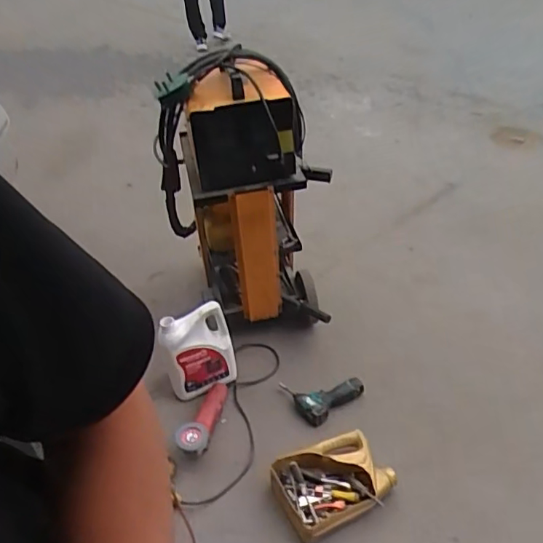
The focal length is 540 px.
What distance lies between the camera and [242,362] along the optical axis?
1.791 metres

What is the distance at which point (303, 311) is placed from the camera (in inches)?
70.27

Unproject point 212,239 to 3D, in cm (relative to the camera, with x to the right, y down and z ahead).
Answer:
(-19.0, -10.5, 176.4)

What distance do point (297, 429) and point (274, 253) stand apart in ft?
1.792

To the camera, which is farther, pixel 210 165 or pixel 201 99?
pixel 210 165

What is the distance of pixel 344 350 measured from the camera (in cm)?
184.9

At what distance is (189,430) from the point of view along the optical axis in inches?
57.49

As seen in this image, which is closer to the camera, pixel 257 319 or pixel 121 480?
pixel 121 480

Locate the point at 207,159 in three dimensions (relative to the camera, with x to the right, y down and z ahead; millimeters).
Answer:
(-183, -321, 1561)

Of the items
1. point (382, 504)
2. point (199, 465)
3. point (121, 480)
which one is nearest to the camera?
point (121, 480)

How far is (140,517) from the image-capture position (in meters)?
0.330

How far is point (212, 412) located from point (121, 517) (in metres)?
1.335

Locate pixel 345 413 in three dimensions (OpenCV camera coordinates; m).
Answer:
(0.228, 0.437, 1.676)

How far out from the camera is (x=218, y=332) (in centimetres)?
164.6

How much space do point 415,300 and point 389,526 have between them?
0.935m

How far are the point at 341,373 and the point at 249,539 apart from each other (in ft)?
2.036

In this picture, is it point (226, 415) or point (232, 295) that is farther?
point (232, 295)

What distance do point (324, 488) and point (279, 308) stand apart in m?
0.638

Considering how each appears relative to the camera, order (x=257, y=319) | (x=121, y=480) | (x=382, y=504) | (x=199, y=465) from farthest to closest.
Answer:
(x=257, y=319)
(x=199, y=465)
(x=382, y=504)
(x=121, y=480)

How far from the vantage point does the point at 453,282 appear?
205.1cm

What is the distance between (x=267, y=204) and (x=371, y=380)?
26.51 inches

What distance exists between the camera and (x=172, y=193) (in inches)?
68.95

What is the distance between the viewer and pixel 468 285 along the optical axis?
79.76 inches
